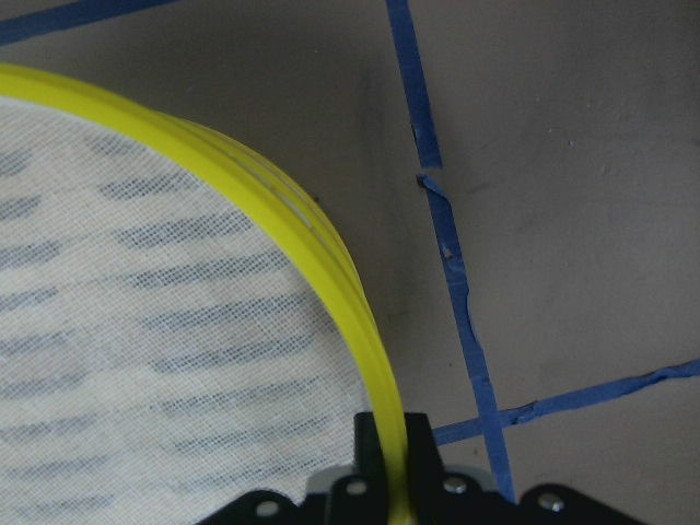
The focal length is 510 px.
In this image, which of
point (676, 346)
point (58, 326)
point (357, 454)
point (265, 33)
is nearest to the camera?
point (357, 454)

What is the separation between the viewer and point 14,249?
14.8 cm

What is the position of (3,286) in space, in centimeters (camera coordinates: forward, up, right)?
(15.0, -0.7, -10.3)

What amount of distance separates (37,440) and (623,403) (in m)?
0.26

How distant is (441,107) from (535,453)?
0.18m

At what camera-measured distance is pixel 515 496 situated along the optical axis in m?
0.27

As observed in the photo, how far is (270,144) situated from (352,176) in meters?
0.04

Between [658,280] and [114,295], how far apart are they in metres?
0.25

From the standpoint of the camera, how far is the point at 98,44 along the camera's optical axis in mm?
223

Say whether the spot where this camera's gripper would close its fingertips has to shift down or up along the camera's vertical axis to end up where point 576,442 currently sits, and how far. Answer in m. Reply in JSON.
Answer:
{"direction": "down", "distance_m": 0.037}

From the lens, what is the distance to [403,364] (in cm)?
25.5

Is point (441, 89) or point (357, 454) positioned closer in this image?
point (357, 454)

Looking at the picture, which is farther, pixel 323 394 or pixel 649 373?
pixel 649 373

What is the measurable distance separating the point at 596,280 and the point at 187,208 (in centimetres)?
20.1

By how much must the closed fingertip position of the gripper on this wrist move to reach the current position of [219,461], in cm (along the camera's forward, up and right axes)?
(0.2, -0.6, -5.4)

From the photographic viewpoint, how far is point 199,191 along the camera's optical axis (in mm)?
143

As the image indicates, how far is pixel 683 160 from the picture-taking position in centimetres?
24.5

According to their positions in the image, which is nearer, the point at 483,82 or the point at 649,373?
the point at 483,82

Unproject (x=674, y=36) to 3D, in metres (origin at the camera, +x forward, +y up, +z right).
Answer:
(0.235, 0.105, 0.150)

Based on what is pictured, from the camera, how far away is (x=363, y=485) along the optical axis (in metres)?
0.11

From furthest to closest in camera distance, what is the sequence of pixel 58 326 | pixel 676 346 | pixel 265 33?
pixel 676 346 → pixel 265 33 → pixel 58 326

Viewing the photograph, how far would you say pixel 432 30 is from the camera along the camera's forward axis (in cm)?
22.9

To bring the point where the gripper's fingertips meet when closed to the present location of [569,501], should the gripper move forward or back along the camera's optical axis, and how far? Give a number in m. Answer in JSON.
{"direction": "back", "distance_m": 0.056}

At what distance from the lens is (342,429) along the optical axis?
0.526 ft

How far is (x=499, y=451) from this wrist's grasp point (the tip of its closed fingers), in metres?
0.13

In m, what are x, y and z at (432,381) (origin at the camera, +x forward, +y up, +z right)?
(0.257, -0.060, 0.041)

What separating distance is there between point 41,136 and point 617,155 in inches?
9.31
